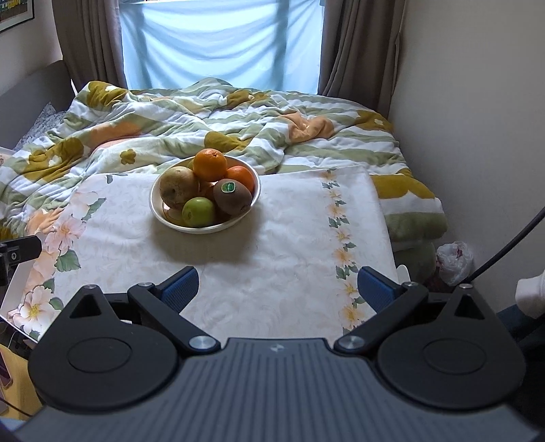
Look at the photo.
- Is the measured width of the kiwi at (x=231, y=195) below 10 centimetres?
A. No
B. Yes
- B
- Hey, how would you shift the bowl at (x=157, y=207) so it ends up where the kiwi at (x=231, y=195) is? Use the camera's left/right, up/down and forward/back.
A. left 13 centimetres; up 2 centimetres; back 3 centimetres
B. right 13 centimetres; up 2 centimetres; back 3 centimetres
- B
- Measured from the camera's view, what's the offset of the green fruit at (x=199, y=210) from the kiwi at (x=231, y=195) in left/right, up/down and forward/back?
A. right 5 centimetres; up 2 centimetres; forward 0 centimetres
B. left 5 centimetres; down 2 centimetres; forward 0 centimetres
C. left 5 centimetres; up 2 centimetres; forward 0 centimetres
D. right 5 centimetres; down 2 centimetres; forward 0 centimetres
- B
